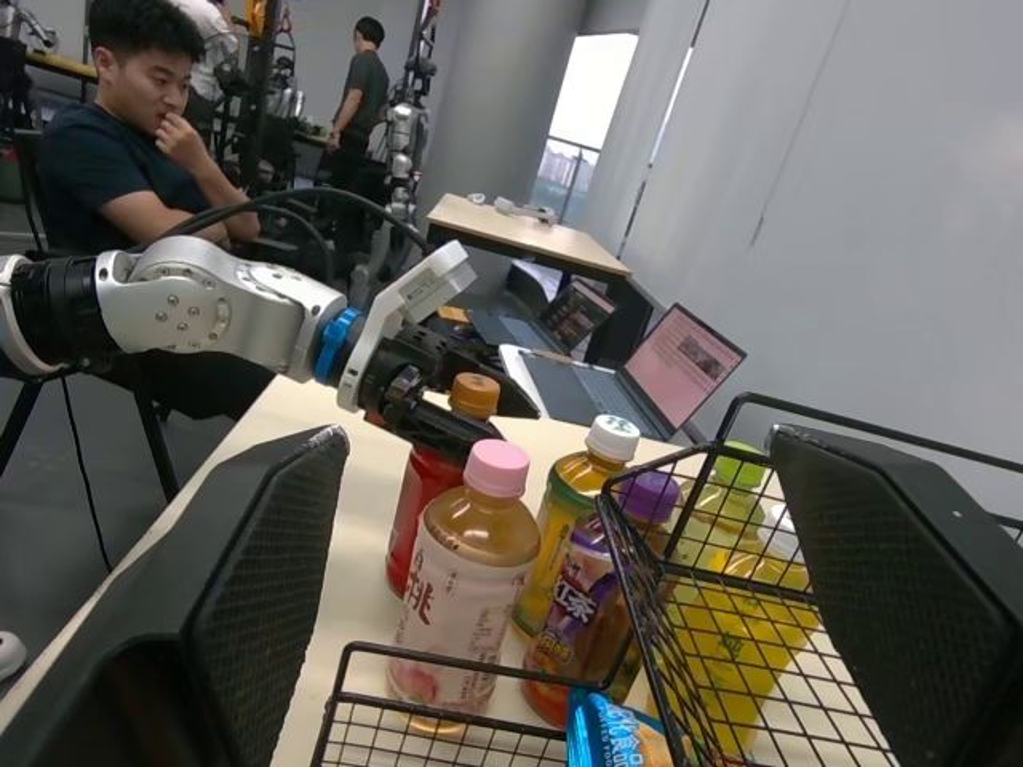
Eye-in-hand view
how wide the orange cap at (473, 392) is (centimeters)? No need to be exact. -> 3
